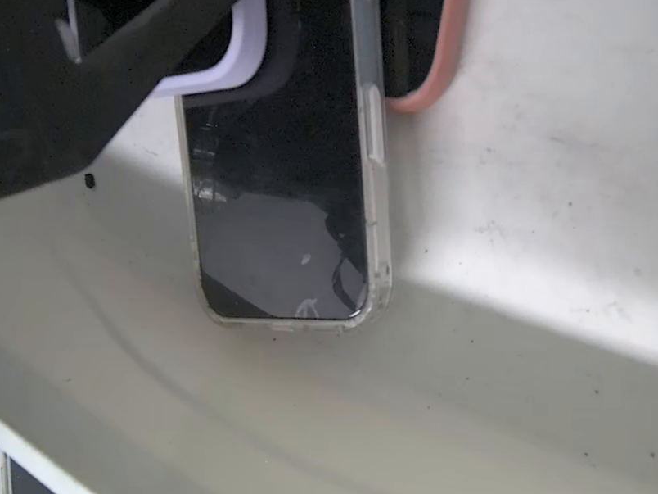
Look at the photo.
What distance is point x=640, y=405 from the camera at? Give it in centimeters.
It's about 13.5 cm away.
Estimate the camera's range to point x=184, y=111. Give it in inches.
Depth: 7.8 in.
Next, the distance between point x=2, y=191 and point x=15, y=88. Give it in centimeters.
About 1.7 cm.
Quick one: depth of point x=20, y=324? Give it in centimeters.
The depth is 19.3 cm.
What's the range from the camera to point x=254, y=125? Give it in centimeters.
Around 18.3 cm.
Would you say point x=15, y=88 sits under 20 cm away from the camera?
Yep.
